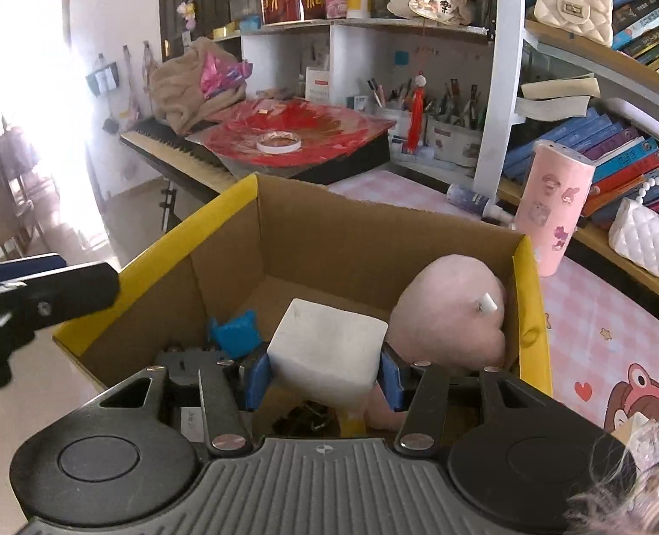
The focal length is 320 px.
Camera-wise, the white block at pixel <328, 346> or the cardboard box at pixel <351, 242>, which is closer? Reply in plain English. Pretty sure it's the white block.
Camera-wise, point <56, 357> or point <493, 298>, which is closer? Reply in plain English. Pretty sure it's point <493, 298>.
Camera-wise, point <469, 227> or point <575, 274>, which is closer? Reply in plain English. Pretty sure it's point <469, 227>.
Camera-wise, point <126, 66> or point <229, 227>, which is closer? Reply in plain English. Pretty sure it's point <229, 227>.
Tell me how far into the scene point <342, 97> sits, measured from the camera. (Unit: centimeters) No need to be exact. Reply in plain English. Point <342, 97> sits about 71cm away.
